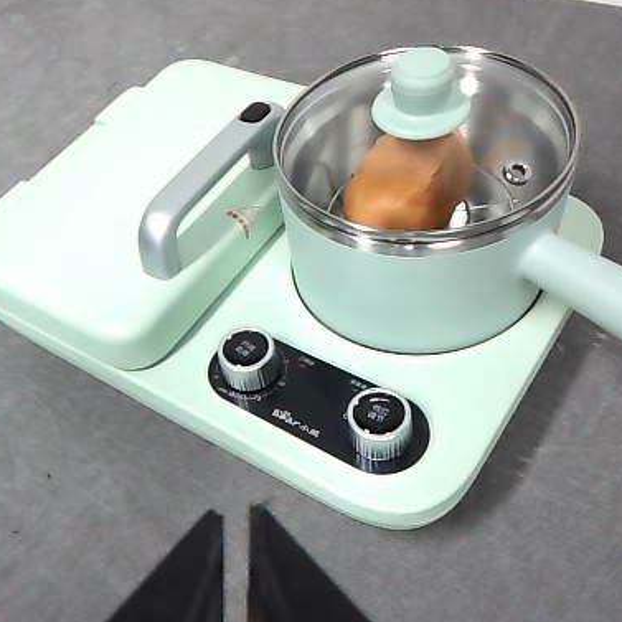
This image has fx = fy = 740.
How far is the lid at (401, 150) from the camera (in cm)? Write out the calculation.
Real size ≈ 15.4 cm
Edges: (276, 166), (577, 128)
Size in the image = √((577 - 276)² + (166 - 128)²) = 303 px
Depth = focal length · real size / size in the image = 740 · 15.4 / 303 = 37.6 cm
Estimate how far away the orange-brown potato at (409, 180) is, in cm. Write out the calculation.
Real size ≈ 6.4 cm
Edges: (350, 180), (469, 180)
Size in the image = 469 - 350 = 119 px
Depth = focal length · real size / size in the image = 740 · 6.4 / 119 = 39.8 cm
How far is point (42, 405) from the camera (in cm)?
51.5
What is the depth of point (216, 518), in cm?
13.4
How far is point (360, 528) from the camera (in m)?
0.424
